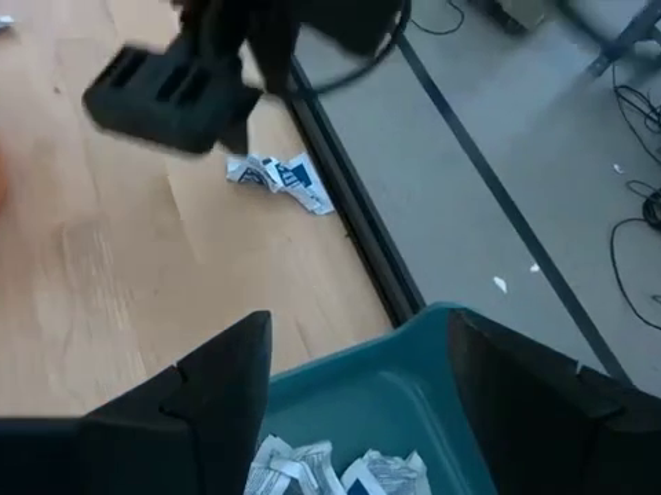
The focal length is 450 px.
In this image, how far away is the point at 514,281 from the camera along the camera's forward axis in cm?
147.1

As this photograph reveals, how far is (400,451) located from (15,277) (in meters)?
0.244

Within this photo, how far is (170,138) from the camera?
6.49 inches

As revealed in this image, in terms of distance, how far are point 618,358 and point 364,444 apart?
4.939 ft

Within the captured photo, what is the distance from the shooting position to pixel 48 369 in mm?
226

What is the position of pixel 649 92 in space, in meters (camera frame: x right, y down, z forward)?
(1.697, -0.826, 2.424)

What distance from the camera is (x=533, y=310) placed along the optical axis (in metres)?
1.435

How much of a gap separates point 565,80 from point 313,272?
243.9 cm

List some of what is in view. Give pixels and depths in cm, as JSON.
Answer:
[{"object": "teal tray", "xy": [347, 400], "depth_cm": 26.6}]

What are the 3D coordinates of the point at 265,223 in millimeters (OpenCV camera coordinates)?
(-46, -17, 309)

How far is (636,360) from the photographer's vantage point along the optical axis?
1.454 metres

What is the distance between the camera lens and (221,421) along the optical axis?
2.62 inches

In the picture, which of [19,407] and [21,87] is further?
[21,87]

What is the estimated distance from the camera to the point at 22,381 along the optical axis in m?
0.220

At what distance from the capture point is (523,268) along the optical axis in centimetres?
151.3

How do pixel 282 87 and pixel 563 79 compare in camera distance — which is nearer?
pixel 282 87

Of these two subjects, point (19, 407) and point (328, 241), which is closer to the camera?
point (19, 407)

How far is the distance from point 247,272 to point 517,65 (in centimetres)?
231.6
